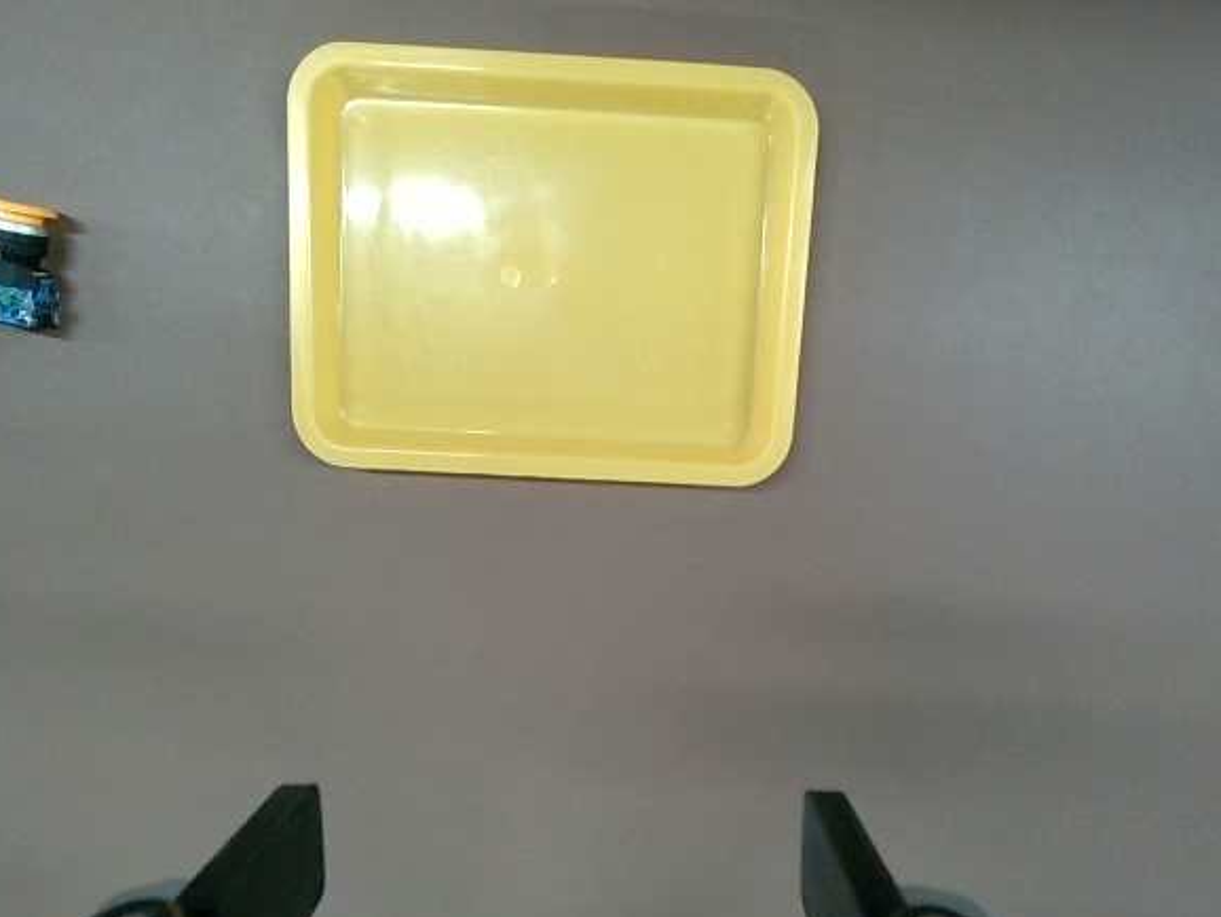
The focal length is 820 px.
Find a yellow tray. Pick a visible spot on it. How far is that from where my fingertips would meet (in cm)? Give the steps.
Where the fingertips would meet: at (570, 808), depth ≈ 16.4 cm
Yellow tray: at (552, 267), depth ≈ 55.2 cm
Ahead = object depth − fingertip depth = 55.2 − 16.4 = 38.8 cm
Right of the fingertips ≈ -3.8 cm
Down from the fingertips ≈ -22.4 cm
Total distance = √(ahead² + right² + down²) = √(38.8² + (-3.8)² + (-22.4)²) = 45.0 cm
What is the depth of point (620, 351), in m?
0.56
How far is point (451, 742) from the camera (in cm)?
61.1
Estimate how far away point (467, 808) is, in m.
0.62
